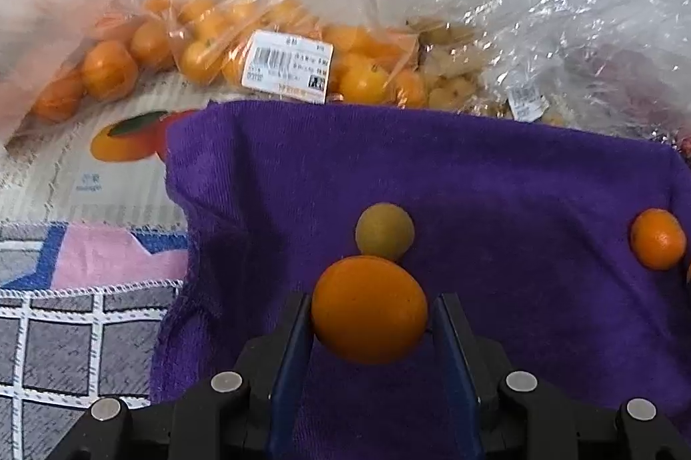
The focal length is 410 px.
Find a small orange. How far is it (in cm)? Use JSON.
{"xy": [369, 310], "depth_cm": 10.4}
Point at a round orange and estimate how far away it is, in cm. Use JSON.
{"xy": [110, 69], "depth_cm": 21.3}
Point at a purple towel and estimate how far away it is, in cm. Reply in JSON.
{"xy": [521, 214], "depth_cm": 22.9}
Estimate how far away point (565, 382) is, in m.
0.171
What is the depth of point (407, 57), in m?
0.256
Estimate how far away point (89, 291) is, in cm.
15.3
